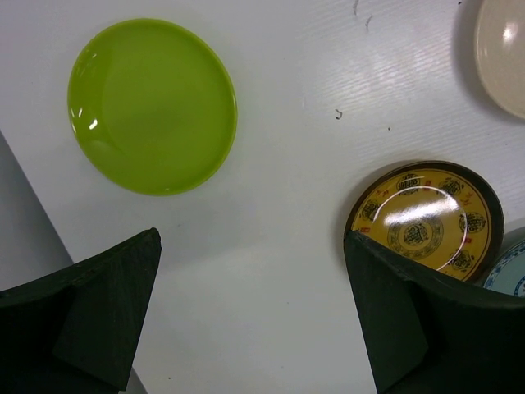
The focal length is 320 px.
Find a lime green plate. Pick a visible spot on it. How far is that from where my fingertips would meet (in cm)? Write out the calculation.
Where the fingertips would meet: at (251, 237), depth ≈ 14.9 cm
Lime green plate: at (152, 104), depth ≈ 29.2 cm
Ahead = object depth − fingertip depth = 29.2 − 14.9 = 14.3 cm
Right of the fingertips ≈ -9.7 cm
Down from the fingertips ≈ -10.3 cm
Total distance = √(ahead² + right² + down²) = √(14.3² + (-9.7)² + (-10.3)²) = 20.1 cm
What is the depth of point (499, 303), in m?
0.062
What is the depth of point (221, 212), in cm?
32.3
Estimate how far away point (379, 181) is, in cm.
29.8
